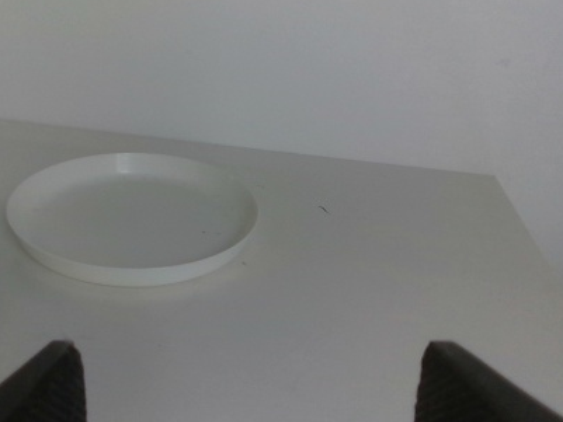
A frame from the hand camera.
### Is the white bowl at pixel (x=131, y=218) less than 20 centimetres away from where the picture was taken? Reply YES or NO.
NO.

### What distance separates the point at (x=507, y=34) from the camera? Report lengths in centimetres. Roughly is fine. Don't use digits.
Fifty-nine centimetres.

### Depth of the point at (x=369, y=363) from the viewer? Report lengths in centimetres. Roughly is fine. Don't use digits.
Thirty-eight centimetres.

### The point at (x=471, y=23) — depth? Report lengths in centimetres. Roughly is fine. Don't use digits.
Fifty-nine centimetres.

